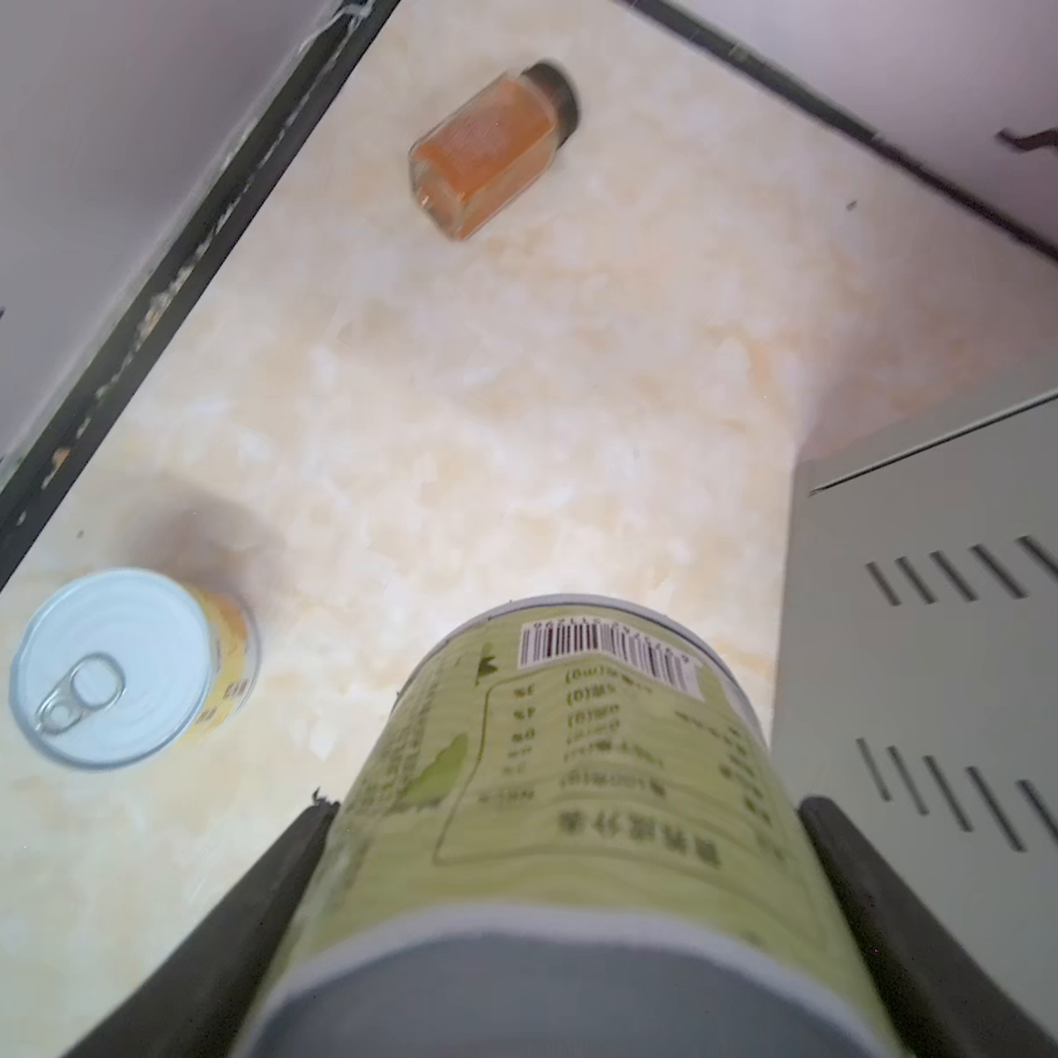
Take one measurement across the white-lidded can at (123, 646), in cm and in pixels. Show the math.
Physical size ≈ 7.2 cm
Edge pixels: (93, 575), (166, 746)
Size in pixels = √((166 − 93)² + (746 − 575)²) = 186 px
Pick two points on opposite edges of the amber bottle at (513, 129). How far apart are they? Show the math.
Physical size ≈ 11.1 cm
Edge pixels: (422, 207), (569, 82)
Size in pixels = √((569 − 422)² + (207 − 82)²) = 193 px
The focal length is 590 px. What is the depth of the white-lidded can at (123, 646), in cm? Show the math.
Distance = focal length × physical size / size in pixels = 590 × 7.2 / 186 = 22.8 cm
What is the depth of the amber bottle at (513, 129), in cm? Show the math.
Distance = focal length × physical size / size in pixels = 590 × 11.1 / 193 = 33.9 cm
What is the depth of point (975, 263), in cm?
43.1
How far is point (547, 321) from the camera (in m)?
0.366
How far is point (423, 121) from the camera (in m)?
0.377
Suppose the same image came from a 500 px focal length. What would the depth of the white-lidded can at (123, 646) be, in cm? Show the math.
Distance = focal length × physical size / size in pixels = 500 × 7.2 / 186 = 19.4 cm
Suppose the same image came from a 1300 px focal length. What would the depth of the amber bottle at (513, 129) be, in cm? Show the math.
Distance = focal length × physical size / size in pixels = 1300 × 11.1 / 193 = 74.8 cm
